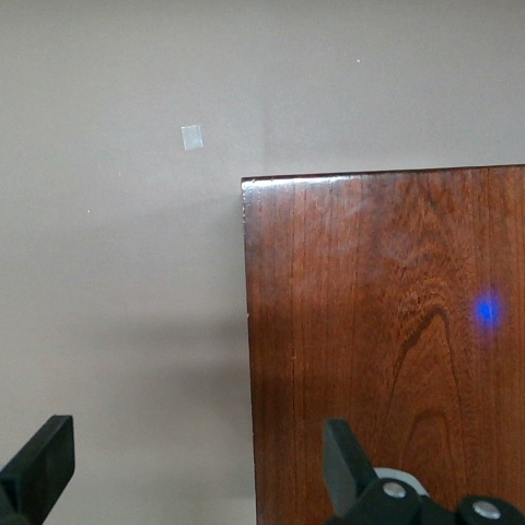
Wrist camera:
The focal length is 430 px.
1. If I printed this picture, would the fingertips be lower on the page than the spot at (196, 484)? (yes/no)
no
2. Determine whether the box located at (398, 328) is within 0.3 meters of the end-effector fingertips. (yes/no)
yes
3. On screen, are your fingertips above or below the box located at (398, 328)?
below
